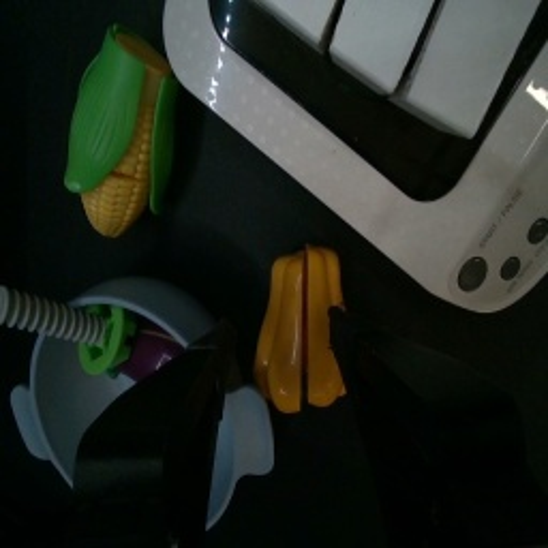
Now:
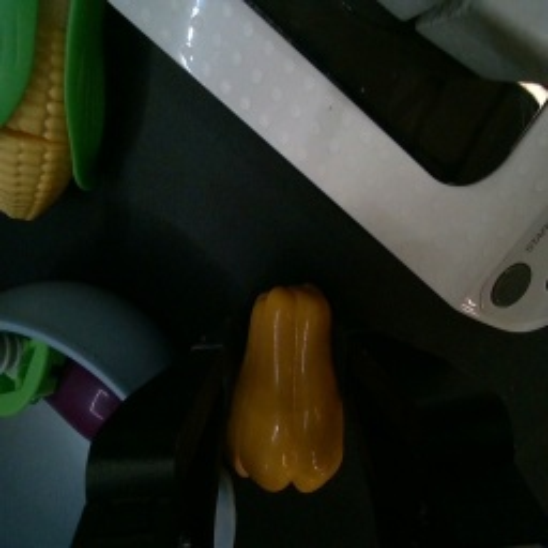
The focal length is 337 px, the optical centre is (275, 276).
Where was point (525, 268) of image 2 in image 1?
[481, 261]
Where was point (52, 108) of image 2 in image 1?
[142, 157]
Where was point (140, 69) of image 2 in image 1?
[197, 128]
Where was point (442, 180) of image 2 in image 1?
[413, 198]
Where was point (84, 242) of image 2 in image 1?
[149, 256]
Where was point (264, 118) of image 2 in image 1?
[287, 159]
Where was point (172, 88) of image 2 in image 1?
[220, 140]
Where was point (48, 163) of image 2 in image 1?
[135, 195]
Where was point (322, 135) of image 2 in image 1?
[327, 169]
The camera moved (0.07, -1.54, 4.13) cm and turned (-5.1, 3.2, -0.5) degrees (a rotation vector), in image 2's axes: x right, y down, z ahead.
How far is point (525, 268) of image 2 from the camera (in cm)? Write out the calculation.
In image 1: (481, 261)
Lens distortion: small
Corrected for the turn = (481, 261) rotated by (5.1, -3.2, 0.5) degrees = (458, 233)
Disparity in x = 458 - 525 = -67 px
Pixels from centre = 458 - 275 = 183 px
Depth = (focal length * move right - pixels from centre * move ahead) / disparity = (337 * 0.07 - 183 * 4.13) / (-67) = (23.59 - 755.79) / (-67) = -732.2 / (-67) = 10.9 cm
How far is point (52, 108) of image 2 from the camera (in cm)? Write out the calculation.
In image 1: (142, 157)
Lens distortion: small, but non-square pixels can throw off triangulation
Estimated depth: about 10.2 cm
